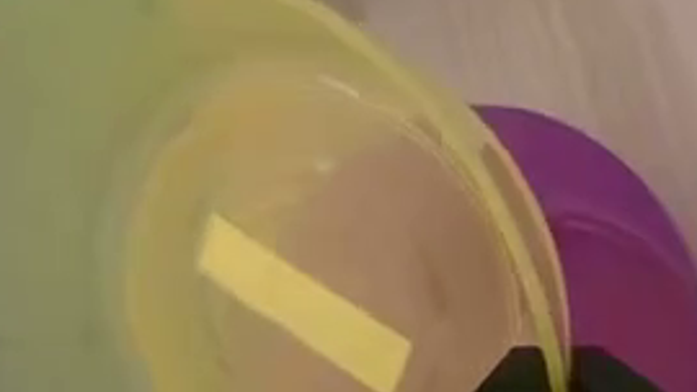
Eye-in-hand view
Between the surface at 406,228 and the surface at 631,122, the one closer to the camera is the surface at 406,228.
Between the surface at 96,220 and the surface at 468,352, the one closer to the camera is the surface at 468,352.
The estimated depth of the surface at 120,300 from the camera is 16 cm.
